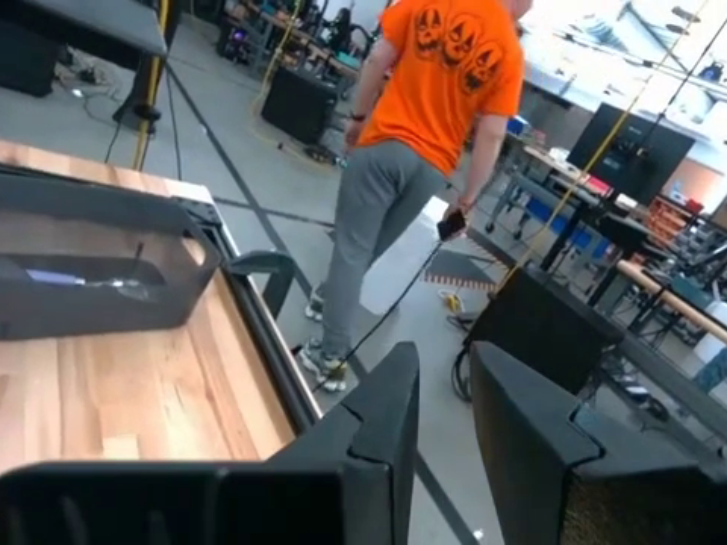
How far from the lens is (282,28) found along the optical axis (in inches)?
204.42

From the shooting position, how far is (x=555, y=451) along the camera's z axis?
0.066 metres

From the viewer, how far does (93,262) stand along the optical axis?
1.778ft

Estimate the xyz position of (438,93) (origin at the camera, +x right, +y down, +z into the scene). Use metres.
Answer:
(0.230, -0.544, 1.479)

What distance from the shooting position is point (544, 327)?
2.228 metres

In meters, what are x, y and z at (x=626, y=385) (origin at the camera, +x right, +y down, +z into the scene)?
(1.382, 0.592, 2.464)

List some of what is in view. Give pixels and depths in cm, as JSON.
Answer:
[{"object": "orange shirt", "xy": [438, 76], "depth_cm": 146.2}]

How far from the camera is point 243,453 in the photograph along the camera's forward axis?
42.0cm

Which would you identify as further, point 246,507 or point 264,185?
point 264,185

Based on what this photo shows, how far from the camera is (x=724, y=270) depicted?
2.532 metres

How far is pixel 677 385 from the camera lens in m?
2.078

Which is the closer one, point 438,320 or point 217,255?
point 217,255

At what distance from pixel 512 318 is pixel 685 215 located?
2540 mm

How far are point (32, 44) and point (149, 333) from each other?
3220mm

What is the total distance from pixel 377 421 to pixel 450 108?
1.548 meters

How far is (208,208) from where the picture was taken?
2.441 feet

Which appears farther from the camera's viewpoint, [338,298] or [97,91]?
[97,91]

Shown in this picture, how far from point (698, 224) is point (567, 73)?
191.0 cm
